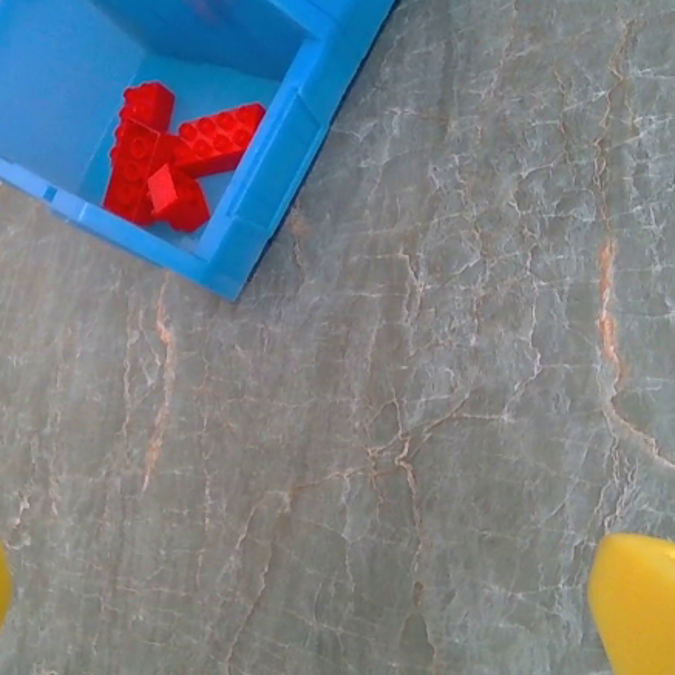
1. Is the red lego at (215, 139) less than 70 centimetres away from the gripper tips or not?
Yes
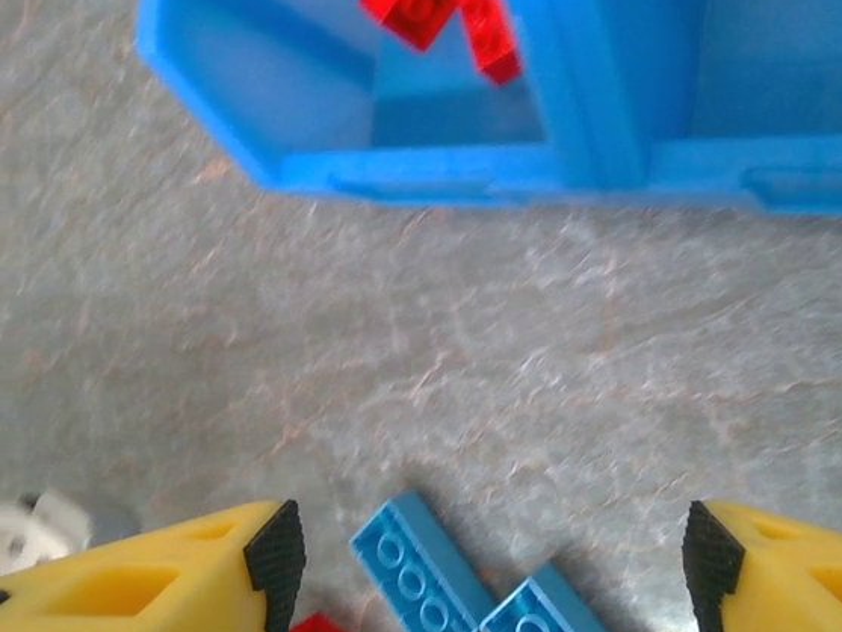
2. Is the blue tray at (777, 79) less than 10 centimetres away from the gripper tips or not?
No
